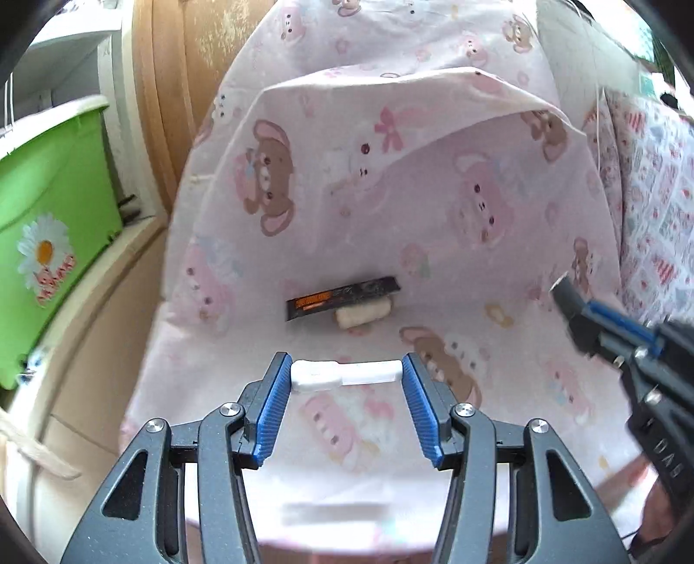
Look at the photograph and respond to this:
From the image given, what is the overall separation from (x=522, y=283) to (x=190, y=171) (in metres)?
0.385

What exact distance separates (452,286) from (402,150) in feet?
0.441

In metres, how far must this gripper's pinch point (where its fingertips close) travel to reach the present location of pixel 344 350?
0.088

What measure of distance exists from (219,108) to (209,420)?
12.28 inches

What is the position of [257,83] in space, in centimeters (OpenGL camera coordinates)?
(-10.6, 25.0, -23.8)

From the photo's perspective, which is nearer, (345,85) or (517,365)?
(345,85)

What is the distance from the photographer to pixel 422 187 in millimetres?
192

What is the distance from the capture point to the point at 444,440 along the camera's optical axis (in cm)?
6.8

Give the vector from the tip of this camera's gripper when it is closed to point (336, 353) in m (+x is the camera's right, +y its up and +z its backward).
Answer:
(-0.007, -0.018, -0.085)

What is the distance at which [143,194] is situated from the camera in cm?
37.8

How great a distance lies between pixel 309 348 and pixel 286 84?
0.221 meters

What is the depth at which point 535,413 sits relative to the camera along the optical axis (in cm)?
15.7

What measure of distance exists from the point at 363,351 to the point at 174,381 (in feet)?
0.529

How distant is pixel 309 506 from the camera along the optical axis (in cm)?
12.5

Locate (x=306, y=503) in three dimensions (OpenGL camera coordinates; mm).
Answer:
(-25, -135, -127)

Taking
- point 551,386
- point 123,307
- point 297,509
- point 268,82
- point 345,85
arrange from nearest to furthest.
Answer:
point 297,509 < point 345,85 < point 551,386 < point 268,82 < point 123,307

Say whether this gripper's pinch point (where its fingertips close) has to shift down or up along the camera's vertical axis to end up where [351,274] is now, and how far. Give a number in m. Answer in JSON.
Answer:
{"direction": "up", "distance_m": 0.048}

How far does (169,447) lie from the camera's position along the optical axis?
0.191 feet

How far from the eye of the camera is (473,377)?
0.626 feet

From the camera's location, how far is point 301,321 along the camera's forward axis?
0.769 ft

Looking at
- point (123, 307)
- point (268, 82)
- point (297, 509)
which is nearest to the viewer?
point (297, 509)

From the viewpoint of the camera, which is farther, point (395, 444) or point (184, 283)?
point (184, 283)

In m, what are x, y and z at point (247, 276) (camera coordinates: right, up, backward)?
(-0.083, 0.012, -0.217)

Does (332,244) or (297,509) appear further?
(332,244)

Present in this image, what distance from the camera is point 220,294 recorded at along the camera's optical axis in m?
0.210

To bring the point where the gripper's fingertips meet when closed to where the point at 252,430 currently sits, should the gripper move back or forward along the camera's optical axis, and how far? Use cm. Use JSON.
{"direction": "back", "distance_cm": 6.1}

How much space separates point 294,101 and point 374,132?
0.072 meters
